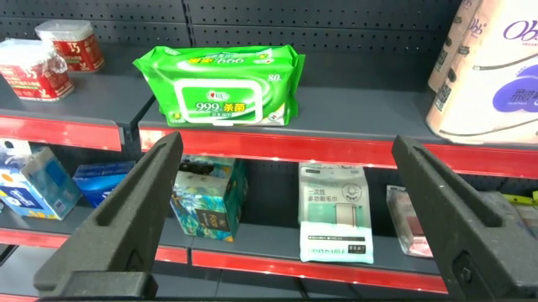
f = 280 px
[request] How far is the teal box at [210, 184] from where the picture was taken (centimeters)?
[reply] around 58.0 centimeters
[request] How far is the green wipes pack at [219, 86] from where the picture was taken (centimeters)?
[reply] around 34.8 centimeters
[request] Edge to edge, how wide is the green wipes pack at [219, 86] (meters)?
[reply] around 0.105 meters
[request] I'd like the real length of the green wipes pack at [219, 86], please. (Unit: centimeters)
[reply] around 19.3 centimeters
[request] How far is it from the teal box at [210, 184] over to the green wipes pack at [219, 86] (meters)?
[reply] around 0.282 meters
